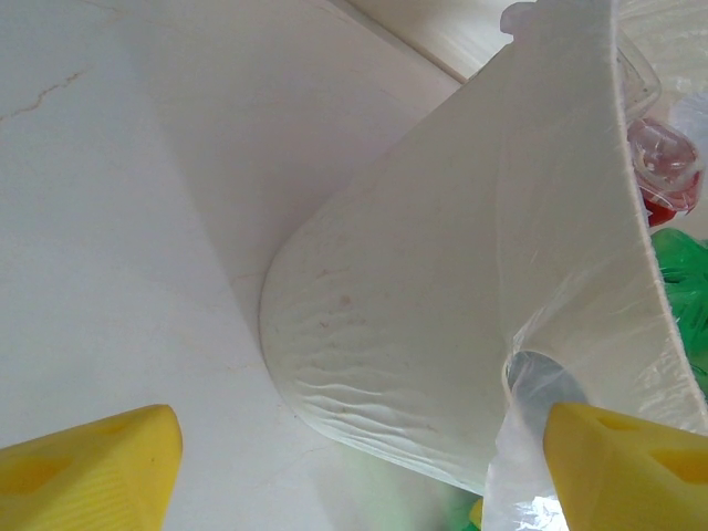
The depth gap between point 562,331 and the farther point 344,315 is 11.0 cm.
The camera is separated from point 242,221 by 36.5 cm.
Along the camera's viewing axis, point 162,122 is 34.7 cm out.
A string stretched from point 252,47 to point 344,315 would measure 30.9 cm.
